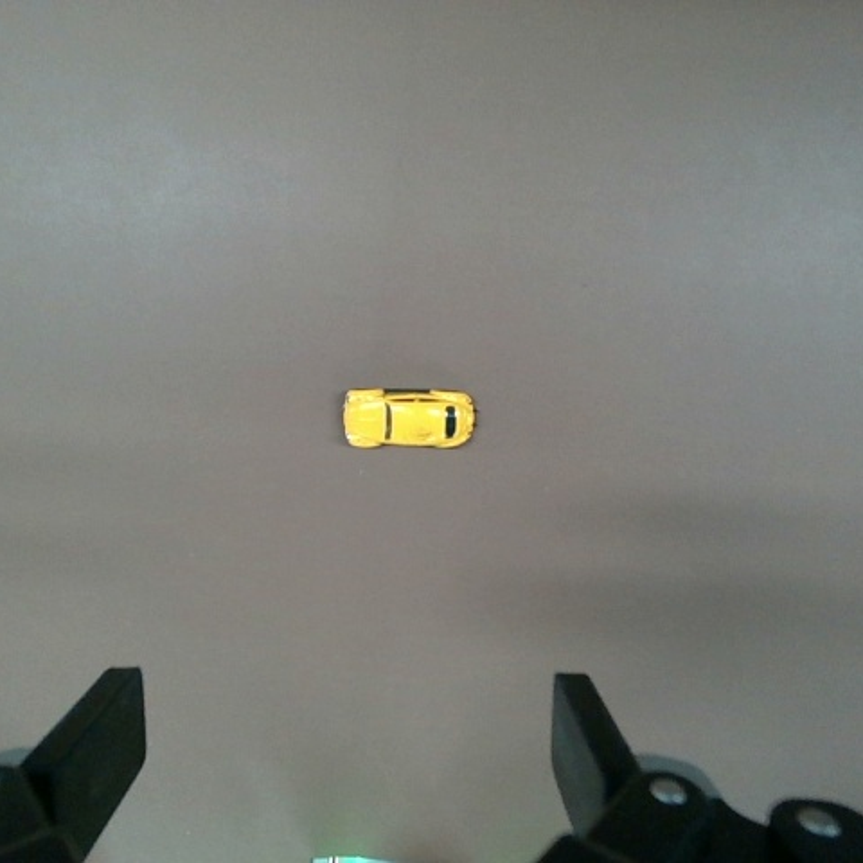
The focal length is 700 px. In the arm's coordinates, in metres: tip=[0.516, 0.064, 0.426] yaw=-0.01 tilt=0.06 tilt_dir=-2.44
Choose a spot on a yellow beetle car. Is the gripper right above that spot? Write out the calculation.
Yellow beetle car: pixel (401, 418)
Spot straight below the gripper: (403, 433)
Error right in the image ≈ -0.001 m
Error up in the image ≈ 0.013 m
Image right, in the arm's axes = (cos(yaw), sin(yaw)) = (cos(-0.01), sin(-0.01)) = (1.000, -0.010)
Image up, in the arm's axes = (-sin(yaw), cos(yaw)) = (0.010, 1.000)
Move = error right × image right + error up × image up = -0.001 × (1.000, -0.010) + 0.013 × (0.010, 1.000) = (-0.001, 0.013) m
New position = tip + move = (0.516, 0.064) + (-0.001, 0.013) = (0.515, 0.077) m
Length of the move = √((-0.001)² + 0.013²) = 0.013 m
Lined up (within 0.02 m)? 0.013 < 0.02, so yes
